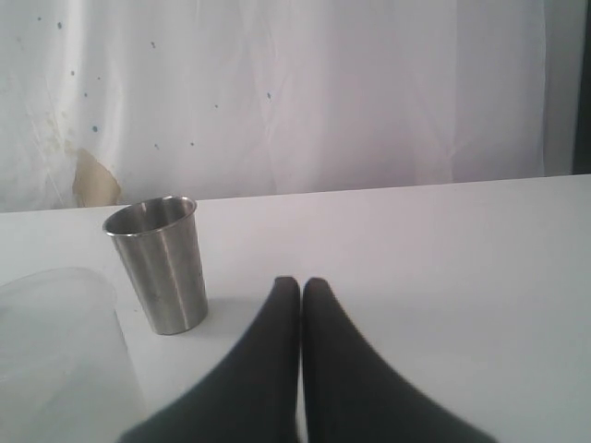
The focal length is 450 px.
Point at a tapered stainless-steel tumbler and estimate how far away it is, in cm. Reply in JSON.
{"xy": [152, 233], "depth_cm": 36.4}
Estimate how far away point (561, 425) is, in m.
0.281
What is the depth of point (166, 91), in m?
0.831
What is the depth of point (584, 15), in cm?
64.4
